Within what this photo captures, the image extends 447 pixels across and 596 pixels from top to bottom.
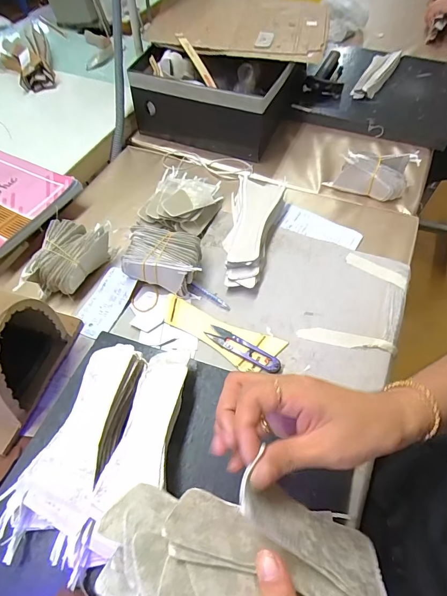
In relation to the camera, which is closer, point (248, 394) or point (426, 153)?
point (248, 394)

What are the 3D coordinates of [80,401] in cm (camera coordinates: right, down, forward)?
(-13.9, 10.1, 35.6)

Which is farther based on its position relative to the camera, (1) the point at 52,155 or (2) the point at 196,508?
(1) the point at 52,155

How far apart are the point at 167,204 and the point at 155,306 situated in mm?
149

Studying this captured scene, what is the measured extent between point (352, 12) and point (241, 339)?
3.099ft

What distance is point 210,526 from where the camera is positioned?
9.20 inches

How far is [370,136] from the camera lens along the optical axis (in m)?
0.689

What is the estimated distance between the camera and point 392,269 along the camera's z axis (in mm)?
505

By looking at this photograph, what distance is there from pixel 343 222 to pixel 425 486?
375 millimetres

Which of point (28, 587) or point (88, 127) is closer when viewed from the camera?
point (28, 587)

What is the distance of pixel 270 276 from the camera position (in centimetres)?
50.1

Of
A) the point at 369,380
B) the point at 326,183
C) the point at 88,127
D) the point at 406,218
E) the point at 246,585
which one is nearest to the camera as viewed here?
the point at 246,585

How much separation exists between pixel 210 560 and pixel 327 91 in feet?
2.581

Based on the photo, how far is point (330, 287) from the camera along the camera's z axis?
493 millimetres

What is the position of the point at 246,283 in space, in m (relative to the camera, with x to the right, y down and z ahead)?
(0.030, -0.019, 0.481)

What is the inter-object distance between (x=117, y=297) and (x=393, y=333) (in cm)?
35.5

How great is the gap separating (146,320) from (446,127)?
653 mm

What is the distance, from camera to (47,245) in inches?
18.74

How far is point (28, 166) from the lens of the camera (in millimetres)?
587

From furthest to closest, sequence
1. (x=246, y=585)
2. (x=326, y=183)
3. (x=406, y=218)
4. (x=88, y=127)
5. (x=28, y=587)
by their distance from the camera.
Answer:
(x=88, y=127)
(x=326, y=183)
(x=406, y=218)
(x=28, y=587)
(x=246, y=585)

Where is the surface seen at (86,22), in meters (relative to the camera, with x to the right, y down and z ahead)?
(-0.334, -0.669, 0.889)

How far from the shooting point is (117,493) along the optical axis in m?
0.305

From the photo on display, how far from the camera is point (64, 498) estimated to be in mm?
309
